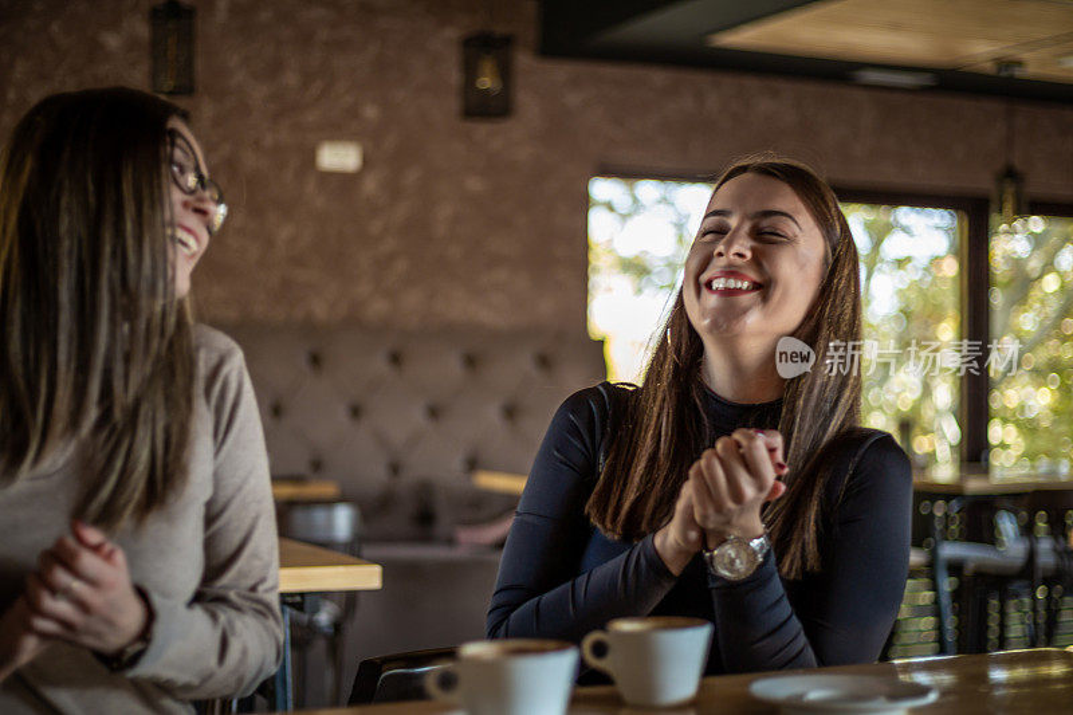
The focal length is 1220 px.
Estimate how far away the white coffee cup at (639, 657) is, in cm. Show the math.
Opposite edges: (580, 650), (710, 650)
True size ~ 10.5 cm
Size in the image = 710 - 580 = 130 px
Depth = focal length * true size / size in the image = 1220 * 10.5 / 130 = 98.5 cm
